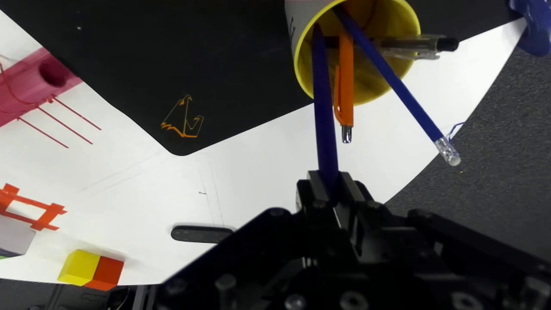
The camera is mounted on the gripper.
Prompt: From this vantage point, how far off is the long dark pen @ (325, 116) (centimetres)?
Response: 18.3 cm

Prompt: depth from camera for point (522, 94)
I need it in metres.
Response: 1.264 m

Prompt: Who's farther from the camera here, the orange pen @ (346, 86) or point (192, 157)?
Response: Point (192, 157)

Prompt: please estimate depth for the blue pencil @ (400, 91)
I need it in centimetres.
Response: 19.5 cm

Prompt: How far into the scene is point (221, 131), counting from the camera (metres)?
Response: 0.387 m

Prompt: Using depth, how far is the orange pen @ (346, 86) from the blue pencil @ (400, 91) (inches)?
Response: 1.3 in

